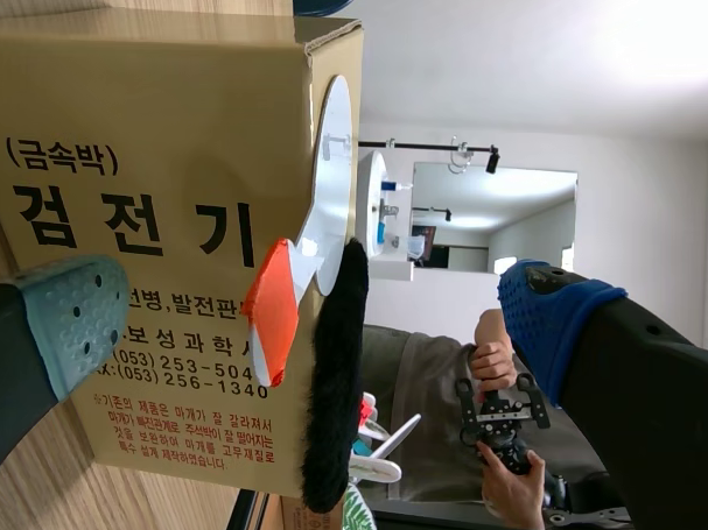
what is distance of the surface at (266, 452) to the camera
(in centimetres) 17.3 centimetres
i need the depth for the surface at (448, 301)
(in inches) 96.2 inches
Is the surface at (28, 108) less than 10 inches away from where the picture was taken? Yes
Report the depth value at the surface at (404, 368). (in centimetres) 104.9 centimetres
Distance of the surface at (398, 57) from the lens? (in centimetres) 178.2 centimetres
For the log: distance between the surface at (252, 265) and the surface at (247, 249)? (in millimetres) 5 millimetres
